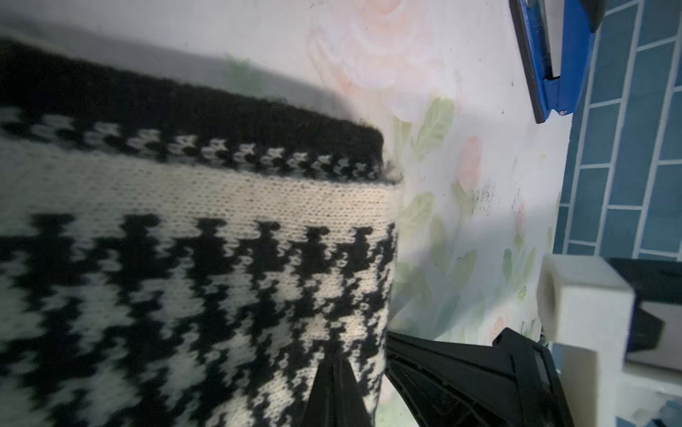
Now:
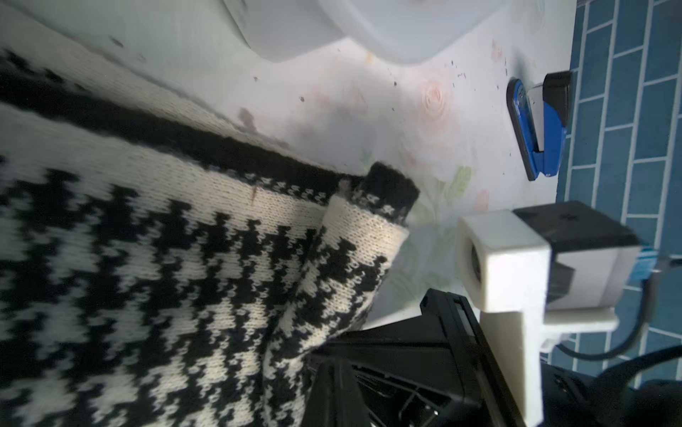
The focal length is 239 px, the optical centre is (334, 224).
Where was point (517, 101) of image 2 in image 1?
[524, 0]
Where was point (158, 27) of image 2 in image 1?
out of view
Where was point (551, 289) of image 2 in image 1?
moved
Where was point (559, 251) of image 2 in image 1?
moved
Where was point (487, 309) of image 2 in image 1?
moved
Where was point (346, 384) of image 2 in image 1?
on the gripper
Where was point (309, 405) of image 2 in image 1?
on the gripper
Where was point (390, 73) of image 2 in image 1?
out of view
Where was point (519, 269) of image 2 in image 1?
moved
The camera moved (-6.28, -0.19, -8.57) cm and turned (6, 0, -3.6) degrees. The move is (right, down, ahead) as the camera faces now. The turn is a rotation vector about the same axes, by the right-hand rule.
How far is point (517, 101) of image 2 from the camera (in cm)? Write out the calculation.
Match in image 1: (524, 0)
Lens distortion: small, but non-square pixels can throw off triangulation
Depth by eye ≈ 31.6 cm
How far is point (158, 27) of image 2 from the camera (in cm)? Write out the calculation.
Match in image 1: out of view, so can't triangulate
Depth by eye ≈ 11.4 cm
